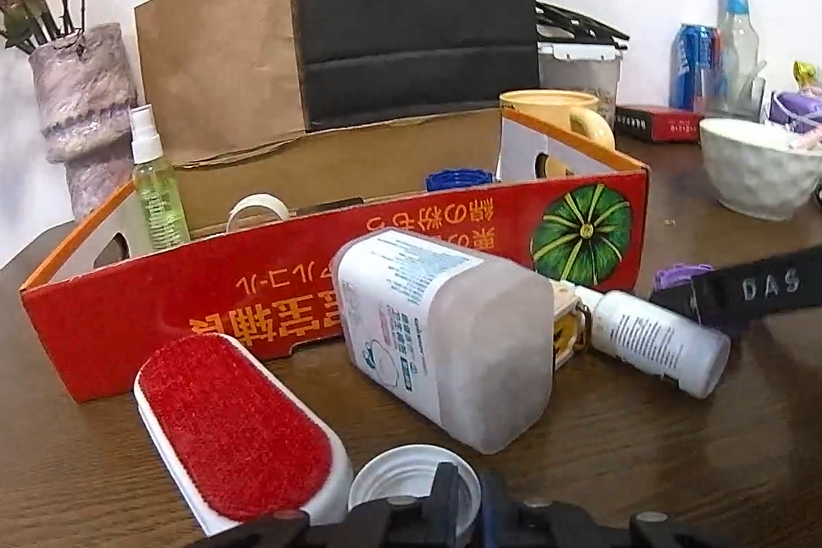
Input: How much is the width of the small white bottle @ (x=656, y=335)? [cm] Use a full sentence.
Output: The estimated width of the small white bottle @ (x=656, y=335) is 3 cm.
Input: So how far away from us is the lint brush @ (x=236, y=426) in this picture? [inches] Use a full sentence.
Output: The camera is separated from the lint brush @ (x=236, y=426) by 7 in.
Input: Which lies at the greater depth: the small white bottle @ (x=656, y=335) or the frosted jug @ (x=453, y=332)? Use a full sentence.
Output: Of the small white bottle @ (x=656, y=335) and the frosted jug @ (x=453, y=332), the more distant from the viewpoint is the small white bottle.
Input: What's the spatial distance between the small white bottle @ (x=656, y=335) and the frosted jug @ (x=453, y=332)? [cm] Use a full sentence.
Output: The direct distance between the small white bottle @ (x=656, y=335) and the frosted jug @ (x=453, y=332) works out to 9 cm.
